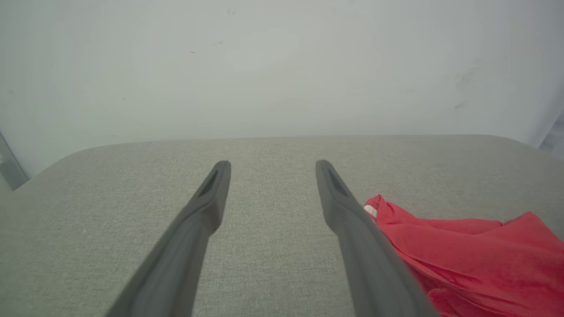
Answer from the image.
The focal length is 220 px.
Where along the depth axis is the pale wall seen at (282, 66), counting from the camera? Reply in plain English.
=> 59.7 cm.
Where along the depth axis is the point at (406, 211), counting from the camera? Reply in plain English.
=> 27.7 cm.
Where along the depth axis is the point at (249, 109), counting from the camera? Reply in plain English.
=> 64.7 cm.
